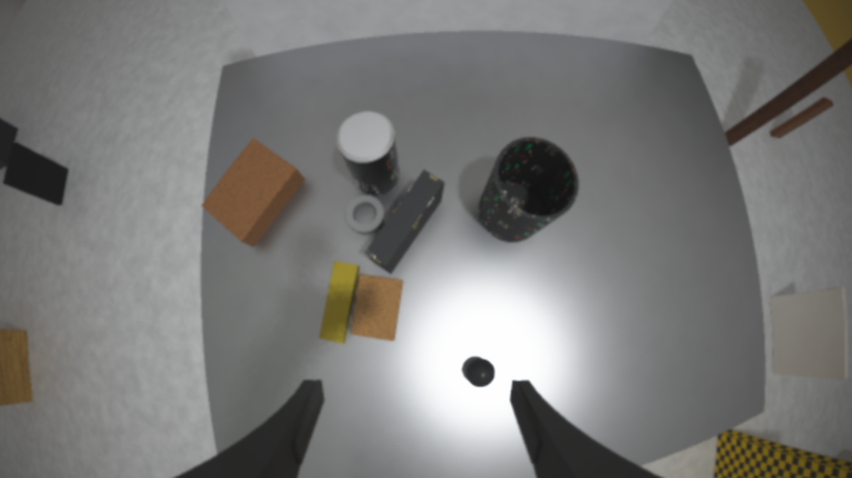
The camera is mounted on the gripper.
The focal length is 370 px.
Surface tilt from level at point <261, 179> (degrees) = 0°
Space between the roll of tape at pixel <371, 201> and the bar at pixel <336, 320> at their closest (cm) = 4.4 cm
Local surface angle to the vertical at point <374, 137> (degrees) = 90°
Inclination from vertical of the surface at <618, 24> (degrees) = 0°
